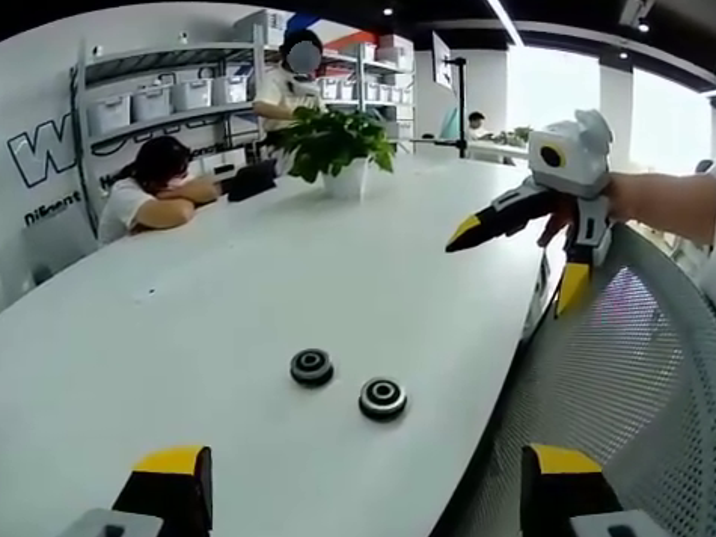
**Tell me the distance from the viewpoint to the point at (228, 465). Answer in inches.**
about 8.8 in

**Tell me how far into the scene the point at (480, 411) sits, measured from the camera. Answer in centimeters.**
about 26.5 cm

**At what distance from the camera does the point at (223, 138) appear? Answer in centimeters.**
about 277.4 cm

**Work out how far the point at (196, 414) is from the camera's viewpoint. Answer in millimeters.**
about 277 mm

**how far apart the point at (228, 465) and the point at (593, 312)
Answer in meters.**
about 0.373 m

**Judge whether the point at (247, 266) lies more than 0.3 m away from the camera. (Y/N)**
Y

